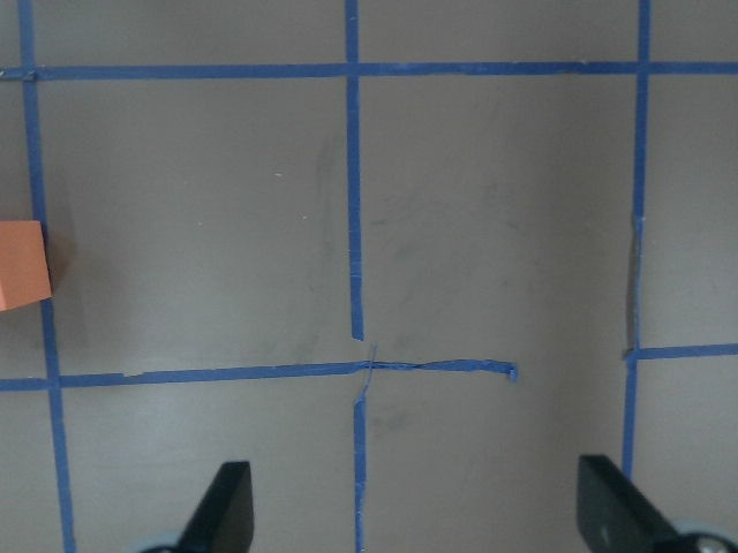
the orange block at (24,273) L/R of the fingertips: left
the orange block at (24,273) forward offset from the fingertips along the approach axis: 23 centimetres
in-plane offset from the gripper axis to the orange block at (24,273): left: 26 centimetres; up: 4 centimetres
